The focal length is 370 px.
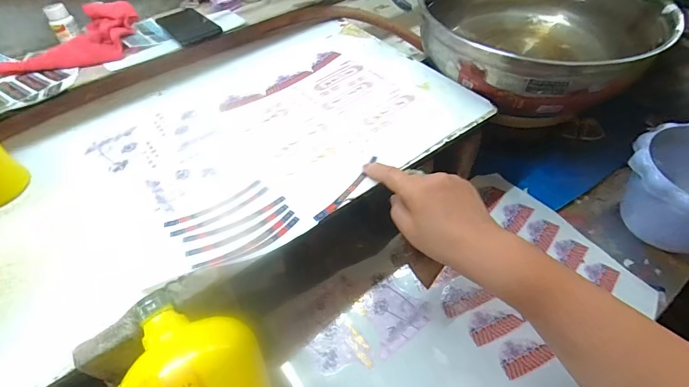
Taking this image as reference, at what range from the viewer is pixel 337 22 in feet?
2.178

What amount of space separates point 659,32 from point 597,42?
90mm

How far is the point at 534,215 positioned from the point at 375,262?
240 mm

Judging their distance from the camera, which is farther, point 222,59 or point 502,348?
point 222,59

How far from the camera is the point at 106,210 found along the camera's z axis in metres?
0.419

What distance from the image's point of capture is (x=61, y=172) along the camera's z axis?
18.44 inches

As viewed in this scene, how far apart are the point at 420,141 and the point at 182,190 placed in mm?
285

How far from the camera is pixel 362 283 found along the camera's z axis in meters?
0.482

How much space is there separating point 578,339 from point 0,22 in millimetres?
924

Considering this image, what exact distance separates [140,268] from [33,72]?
477mm

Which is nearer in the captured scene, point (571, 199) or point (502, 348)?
point (502, 348)

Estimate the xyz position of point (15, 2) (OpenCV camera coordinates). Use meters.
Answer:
(-0.545, -0.317, 0.621)

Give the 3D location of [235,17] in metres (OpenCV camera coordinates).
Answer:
(-0.197, -0.319, 0.681)

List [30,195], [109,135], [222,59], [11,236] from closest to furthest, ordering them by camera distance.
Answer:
[11,236]
[30,195]
[109,135]
[222,59]

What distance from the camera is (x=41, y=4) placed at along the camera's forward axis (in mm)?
642

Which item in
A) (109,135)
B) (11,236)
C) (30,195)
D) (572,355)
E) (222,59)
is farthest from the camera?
(222,59)

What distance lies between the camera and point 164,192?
43.0 cm

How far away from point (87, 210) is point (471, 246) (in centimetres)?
41.3

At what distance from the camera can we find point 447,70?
0.523 m

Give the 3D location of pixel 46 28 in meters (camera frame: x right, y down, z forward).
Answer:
(-0.526, -0.291, 0.662)

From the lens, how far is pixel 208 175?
1.465 feet

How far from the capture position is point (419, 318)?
1.463ft
